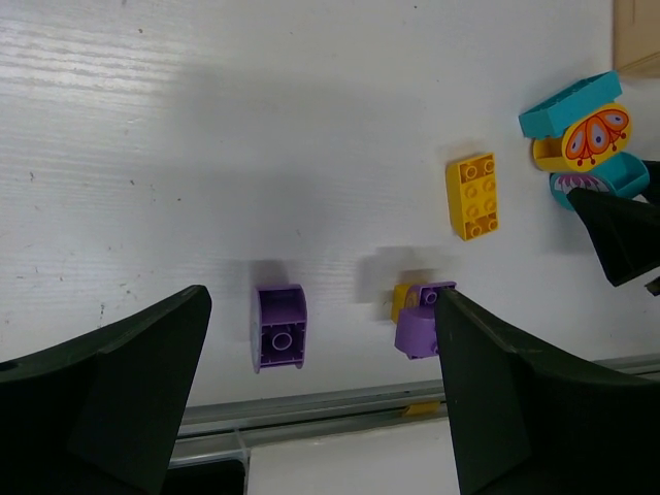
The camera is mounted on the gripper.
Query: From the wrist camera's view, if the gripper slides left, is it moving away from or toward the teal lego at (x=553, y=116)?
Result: away from
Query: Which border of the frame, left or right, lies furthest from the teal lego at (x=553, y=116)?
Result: left
